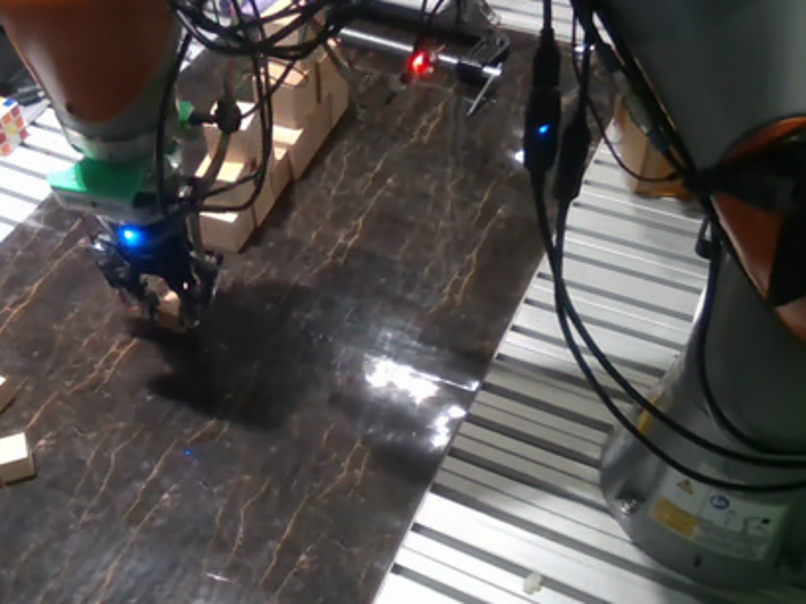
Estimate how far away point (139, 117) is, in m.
0.727
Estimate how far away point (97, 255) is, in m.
0.915
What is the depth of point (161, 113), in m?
0.743
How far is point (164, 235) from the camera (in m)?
0.846
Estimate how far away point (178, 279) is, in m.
0.918
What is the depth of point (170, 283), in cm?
90.4
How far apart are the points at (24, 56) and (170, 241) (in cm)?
22.8
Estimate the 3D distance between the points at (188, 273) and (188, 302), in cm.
3.0
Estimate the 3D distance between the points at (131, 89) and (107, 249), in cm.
24.9
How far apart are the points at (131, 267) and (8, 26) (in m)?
0.293
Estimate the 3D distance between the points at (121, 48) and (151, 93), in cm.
5.8
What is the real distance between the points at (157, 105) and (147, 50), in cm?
5.7
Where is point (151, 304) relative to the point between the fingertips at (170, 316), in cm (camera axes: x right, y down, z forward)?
-2.0, -1.3, -0.5
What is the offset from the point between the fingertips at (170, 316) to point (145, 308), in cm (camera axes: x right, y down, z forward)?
-2.5, -0.8, -1.5
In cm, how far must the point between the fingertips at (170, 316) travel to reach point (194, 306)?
4.6
